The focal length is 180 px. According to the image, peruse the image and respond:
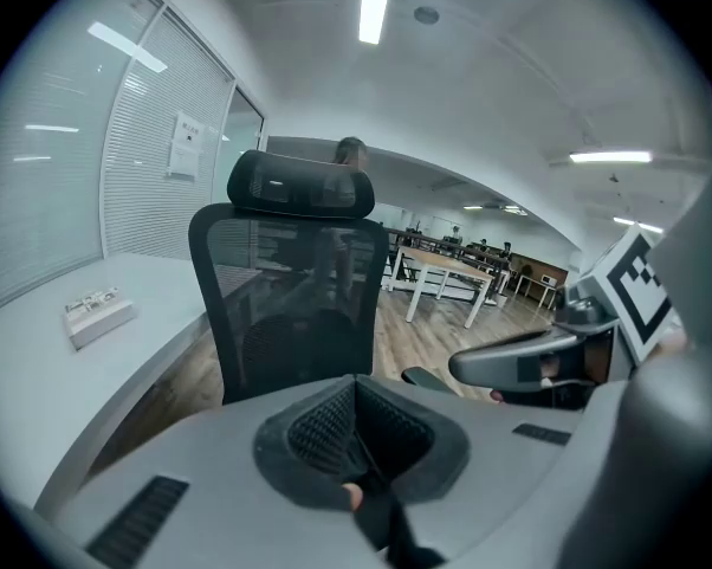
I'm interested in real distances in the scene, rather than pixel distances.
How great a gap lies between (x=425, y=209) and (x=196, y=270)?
4480 millimetres

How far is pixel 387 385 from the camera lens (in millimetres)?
91

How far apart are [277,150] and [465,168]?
332.9 centimetres

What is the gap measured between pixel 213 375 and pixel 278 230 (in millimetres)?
1104

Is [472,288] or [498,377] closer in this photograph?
[498,377]

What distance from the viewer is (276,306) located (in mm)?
406

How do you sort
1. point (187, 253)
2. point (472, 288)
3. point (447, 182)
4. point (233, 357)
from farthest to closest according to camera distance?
point (447, 182) > point (472, 288) > point (187, 253) > point (233, 357)

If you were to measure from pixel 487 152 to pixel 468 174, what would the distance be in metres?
0.605

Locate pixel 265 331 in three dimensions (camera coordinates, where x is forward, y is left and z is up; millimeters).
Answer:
(394, 219, -114)

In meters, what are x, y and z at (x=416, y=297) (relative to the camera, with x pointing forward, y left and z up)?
(1.904, -0.672, -0.142)

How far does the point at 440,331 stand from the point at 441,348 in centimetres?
33.6

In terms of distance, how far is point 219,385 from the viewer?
81.7cm

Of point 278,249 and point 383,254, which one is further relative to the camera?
point 383,254

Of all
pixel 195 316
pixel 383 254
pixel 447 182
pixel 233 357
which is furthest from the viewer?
pixel 447 182

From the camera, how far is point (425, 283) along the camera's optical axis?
305.6 cm

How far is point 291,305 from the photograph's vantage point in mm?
425

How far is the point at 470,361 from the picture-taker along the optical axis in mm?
121

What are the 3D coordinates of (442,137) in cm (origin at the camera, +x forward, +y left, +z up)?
(213.7, -133.8, 225.0)

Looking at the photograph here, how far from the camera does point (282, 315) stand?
414 millimetres

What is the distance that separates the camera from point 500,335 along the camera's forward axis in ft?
6.695

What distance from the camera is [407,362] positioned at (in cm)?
137.9

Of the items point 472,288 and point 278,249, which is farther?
point 472,288

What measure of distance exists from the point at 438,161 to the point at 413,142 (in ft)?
1.557
